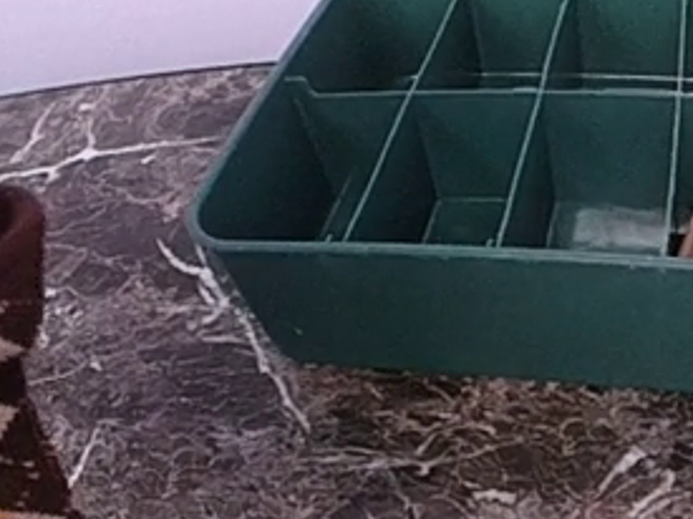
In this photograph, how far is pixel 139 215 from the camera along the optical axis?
498 mm

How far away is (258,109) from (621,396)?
198 mm

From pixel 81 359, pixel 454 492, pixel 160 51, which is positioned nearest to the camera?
pixel 454 492

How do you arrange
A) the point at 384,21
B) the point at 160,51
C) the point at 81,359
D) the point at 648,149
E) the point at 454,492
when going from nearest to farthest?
the point at 454,492, the point at 648,149, the point at 81,359, the point at 384,21, the point at 160,51

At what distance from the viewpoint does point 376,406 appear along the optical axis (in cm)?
35.3

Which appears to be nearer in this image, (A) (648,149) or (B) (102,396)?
(A) (648,149)

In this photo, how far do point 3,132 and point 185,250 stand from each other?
0.266 metres

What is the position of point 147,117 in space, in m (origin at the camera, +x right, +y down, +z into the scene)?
(-0.136, -0.098, 0.578)

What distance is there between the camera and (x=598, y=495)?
0.972ft

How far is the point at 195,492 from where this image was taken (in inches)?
13.62

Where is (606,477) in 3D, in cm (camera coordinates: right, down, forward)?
(9.5, 8.0, 30.0)

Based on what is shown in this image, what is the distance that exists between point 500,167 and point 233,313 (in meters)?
0.144

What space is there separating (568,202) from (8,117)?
459 millimetres

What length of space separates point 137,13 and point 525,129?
35.4 centimetres

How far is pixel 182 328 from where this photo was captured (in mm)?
418

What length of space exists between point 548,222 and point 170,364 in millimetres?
187

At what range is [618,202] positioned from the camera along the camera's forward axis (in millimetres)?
382

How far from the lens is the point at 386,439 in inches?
13.36

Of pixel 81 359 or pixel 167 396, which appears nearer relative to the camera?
pixel 167 396

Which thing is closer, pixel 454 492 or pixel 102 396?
pixel 454 492

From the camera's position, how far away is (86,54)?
654 mm

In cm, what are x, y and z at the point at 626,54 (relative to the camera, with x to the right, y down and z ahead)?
(14.9, -11.6, 44.8)

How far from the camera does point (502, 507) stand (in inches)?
11.93
